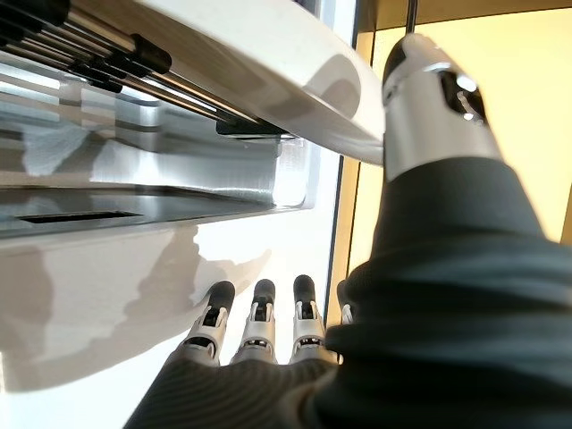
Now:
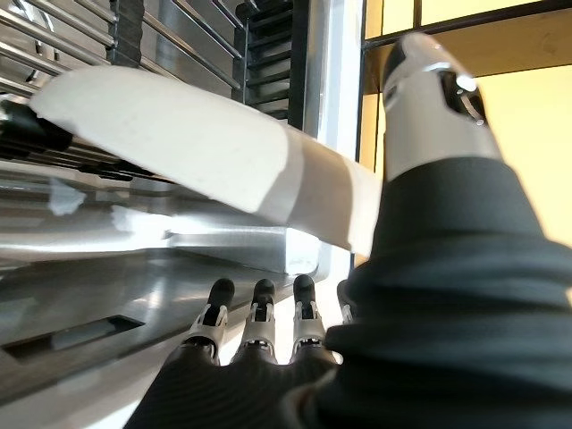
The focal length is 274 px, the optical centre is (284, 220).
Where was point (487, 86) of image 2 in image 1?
[482, 25]
